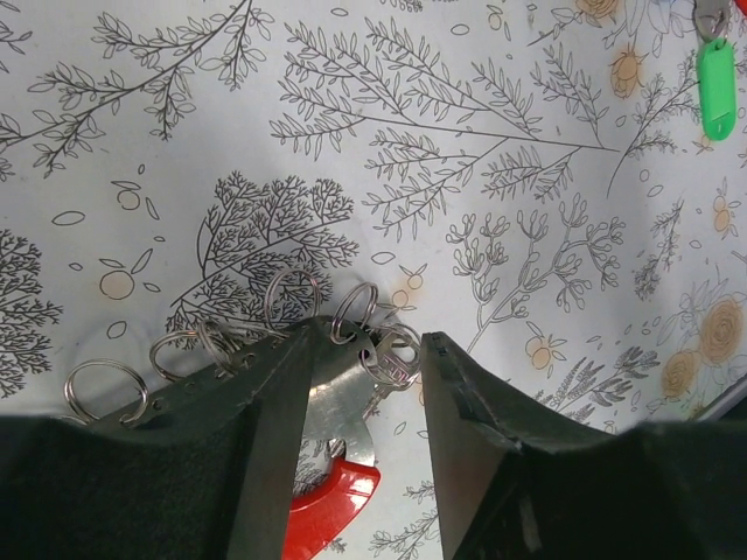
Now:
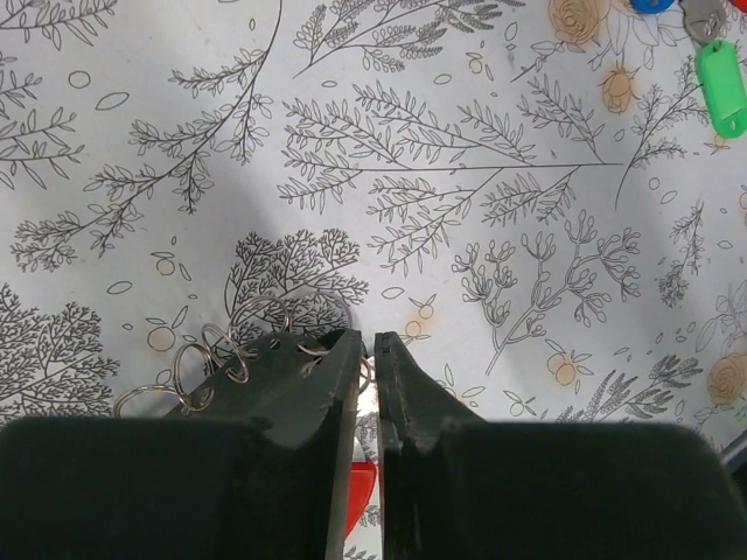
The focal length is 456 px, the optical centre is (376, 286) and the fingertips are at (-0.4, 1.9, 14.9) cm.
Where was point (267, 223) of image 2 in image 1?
[254, 163]
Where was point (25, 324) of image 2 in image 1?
out of view
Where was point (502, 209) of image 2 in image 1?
[502, 181]
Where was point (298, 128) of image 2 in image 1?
[299, 58]
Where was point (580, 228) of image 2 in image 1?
[573, 211]
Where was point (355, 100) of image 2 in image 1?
[366, 37]
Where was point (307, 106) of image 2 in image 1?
[312, 34]
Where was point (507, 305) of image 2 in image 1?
[495, 282]
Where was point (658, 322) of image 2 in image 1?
[629, 314]
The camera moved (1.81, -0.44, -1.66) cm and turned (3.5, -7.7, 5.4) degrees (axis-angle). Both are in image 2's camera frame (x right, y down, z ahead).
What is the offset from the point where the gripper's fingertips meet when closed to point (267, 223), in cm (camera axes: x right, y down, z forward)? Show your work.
In image 1: (254, 163)
Lens distortion: small
Without the rotation = (254, 163) rotated by (-3.5, 7.7, -5.4) degrees = (310, 204)
Shift in x = 310 - 267 = 43 px
Pixels from centre = 310 - 376 = -66 px
Depth = (focal length * move right - pixels from centre * move ahead) / shift = (456 * 1.81 - (-66) * (-1.66)) / 43 = (825.36 - 109.56) / 43 = 715.8 / 43 = 16.6 cm
Right of the camera = (x - centre x) * depth / focal length = (267 - 376) * 16.6 / 456 = -4.0 cm
Down from the camera = (y - centre y) * depth / focal length = (223 - 286) * 16.6 / 456 = -2.3 cm
Offset = (right, down, depth) - fingertips = (-4.0, -2.3, 16.6) - (-0.4, 1.9, 14.9) = (-3.6, -4.2, 1.7) cm
Between the fingers? no
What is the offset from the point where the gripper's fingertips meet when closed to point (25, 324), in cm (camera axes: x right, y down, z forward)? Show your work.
In image 1: out of view, so can't triangulate
Depth by eye: about 14.9 cm
Right of the camera: about -11.7 cm
Down from the camera: about 1.3 cm
Offset = (right, down, depth) - fingertips = (-11.7, 1.3, 14.9) - (-0.4, 1.9, 14.9) = (-11.3, -0.6, 0.0) cm
Between the fingers? no
